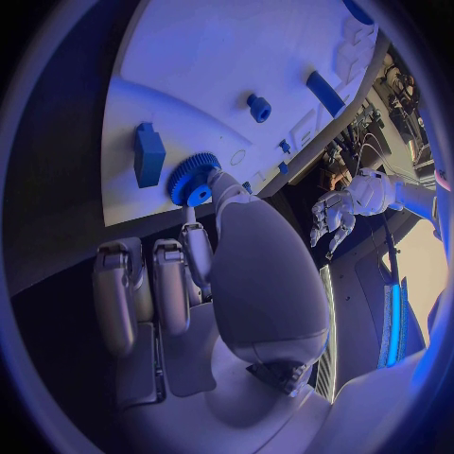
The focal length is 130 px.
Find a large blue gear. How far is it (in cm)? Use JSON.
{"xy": [186, 184], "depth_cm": 12.0}
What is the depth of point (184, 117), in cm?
7.2
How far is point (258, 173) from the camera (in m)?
0.26
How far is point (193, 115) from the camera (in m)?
0.07
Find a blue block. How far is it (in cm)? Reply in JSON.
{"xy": [148, 148], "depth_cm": 5.3}
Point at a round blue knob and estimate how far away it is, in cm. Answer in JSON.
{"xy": [260, 109], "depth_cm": 6.8}
